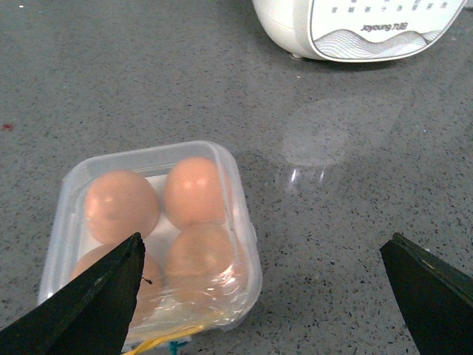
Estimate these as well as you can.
What's the approach distance from the fingertips to the appliance at (334, 29)? Reply in plain English. Close to 22.7 centimetres.
Which one's closer to my fingers, the box at (176, 314) or the egg at (120, 203)? Reply in plain English. It's the box that's closer.
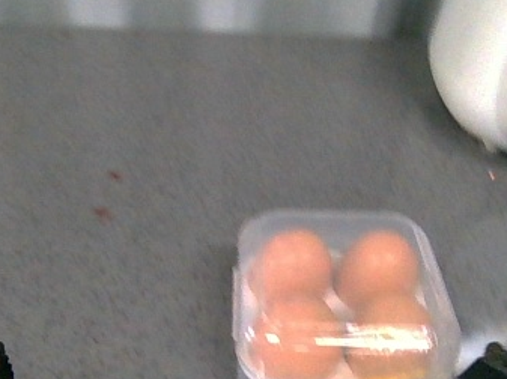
What's the approach distance from the fingertips to the egg at (379, 266)? Reply in plain English. Close to 17.1 centimetres.
